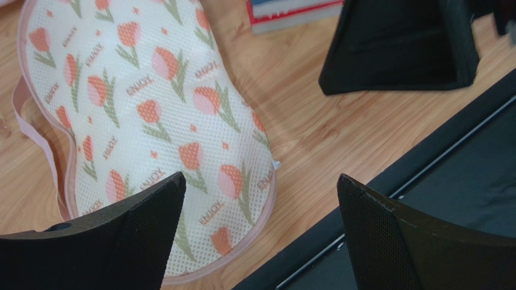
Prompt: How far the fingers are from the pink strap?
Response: approx. 0.303 meters

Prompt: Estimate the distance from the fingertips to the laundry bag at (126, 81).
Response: approx. 0.153 meters

